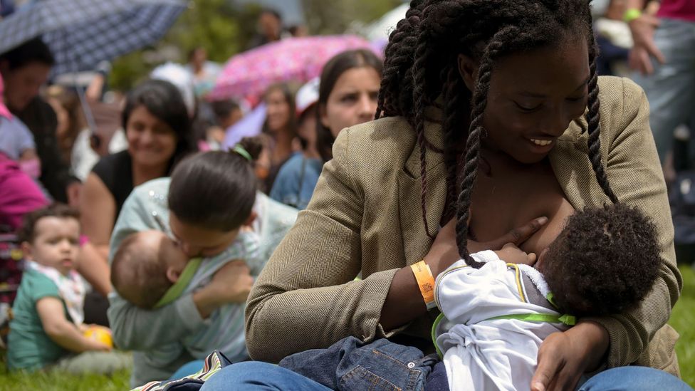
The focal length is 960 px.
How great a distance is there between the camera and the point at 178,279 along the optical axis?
3816 millimetres

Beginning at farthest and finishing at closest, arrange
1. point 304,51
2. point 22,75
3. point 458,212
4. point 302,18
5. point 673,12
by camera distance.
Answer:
point 302,18
point 304,51
point 22,75
point 673,12
point 458,212

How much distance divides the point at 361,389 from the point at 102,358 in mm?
3154

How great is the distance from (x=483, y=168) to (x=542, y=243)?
0.27 metres

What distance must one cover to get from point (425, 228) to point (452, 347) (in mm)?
349

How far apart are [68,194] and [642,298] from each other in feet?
20.4

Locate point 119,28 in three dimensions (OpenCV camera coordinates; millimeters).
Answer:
(-2221, -1622, 9344)

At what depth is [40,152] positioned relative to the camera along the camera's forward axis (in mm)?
7609

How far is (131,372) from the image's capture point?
14.8 ft

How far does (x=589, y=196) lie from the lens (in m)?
2.44

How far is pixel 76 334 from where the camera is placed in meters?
5.16

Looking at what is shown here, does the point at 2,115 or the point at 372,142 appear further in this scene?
the point at 2,115

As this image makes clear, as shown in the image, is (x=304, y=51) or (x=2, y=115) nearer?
(x=2, y=115)

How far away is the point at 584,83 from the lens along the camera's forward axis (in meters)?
2.33

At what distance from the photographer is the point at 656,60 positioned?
5.45m

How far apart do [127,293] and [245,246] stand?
50 centimetres

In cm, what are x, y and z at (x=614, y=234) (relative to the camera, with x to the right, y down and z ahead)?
(60, 9, 214)

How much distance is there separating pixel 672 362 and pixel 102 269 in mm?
3868

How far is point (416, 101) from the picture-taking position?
8.25 ft

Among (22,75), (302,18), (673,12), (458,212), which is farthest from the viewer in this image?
(302,18)

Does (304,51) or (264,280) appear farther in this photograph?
(304,51)

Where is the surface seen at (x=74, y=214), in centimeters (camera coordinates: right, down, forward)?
(-159, 11, 559)

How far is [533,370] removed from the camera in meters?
2.15
